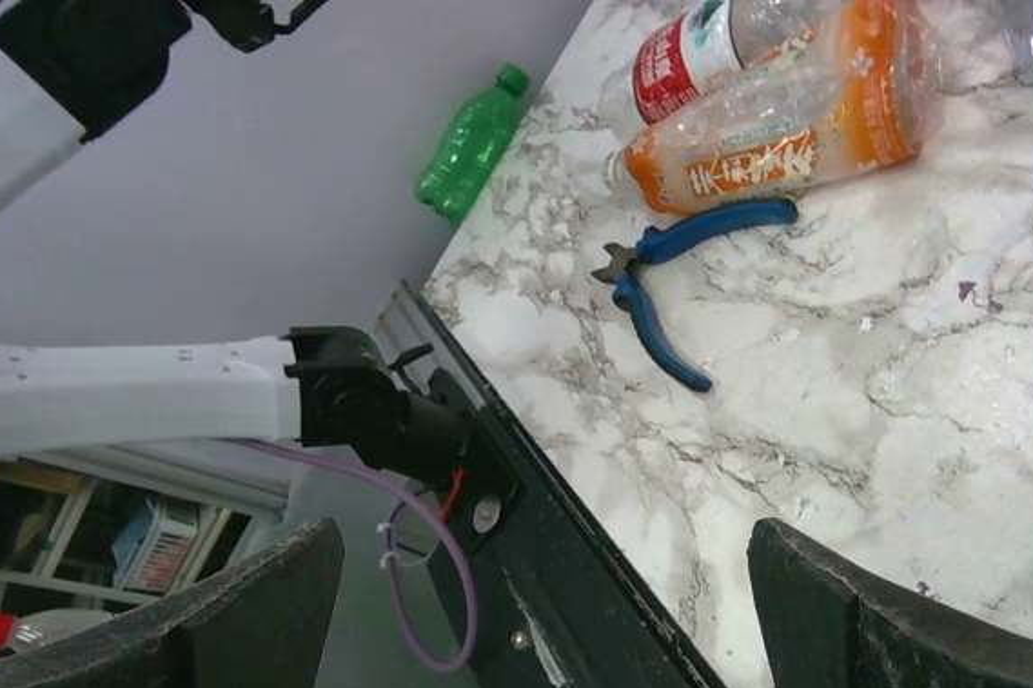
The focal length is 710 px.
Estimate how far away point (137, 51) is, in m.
0.335
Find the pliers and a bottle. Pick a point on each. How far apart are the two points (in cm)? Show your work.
Pliers: at (659, 245), depth ≈ 45.4 cm
Bottle: at (474, 144), depth ≈ 69.7 cm
Offset across the image ≈ 22.5 cm
Depth offset = 69.7 − 45.4 = 24.3 cm
Distance = √(offset across the image² + depth offset²) = √(22.5² + 24.3²) = 33.1 cm
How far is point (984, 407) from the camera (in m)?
0.290
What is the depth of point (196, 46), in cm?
60.4
